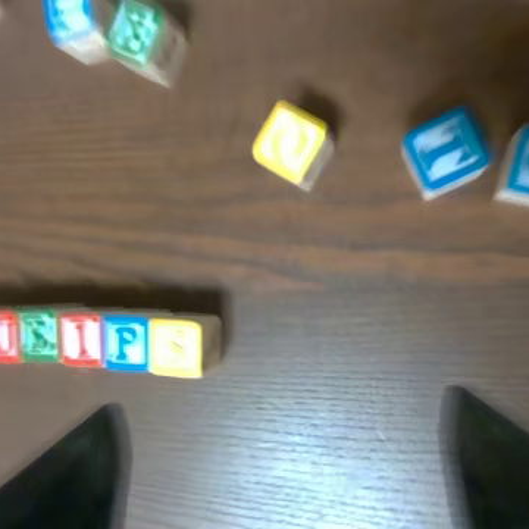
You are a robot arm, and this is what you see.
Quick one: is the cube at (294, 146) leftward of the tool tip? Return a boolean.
false
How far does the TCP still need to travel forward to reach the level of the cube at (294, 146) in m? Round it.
approx. 0.17 m
